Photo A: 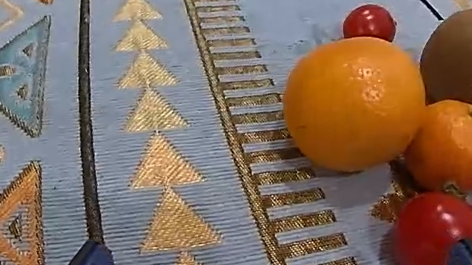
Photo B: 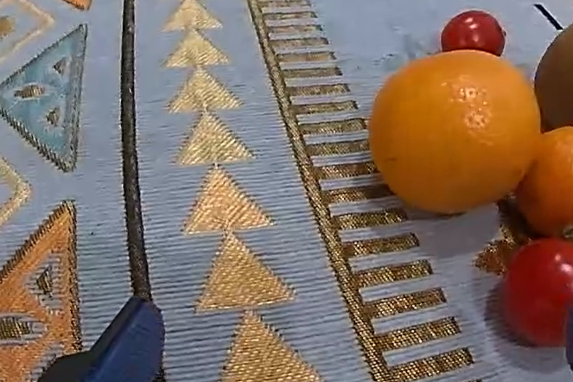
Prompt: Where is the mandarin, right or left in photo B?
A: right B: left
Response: A: right

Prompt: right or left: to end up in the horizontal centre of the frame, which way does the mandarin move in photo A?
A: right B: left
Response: B: left

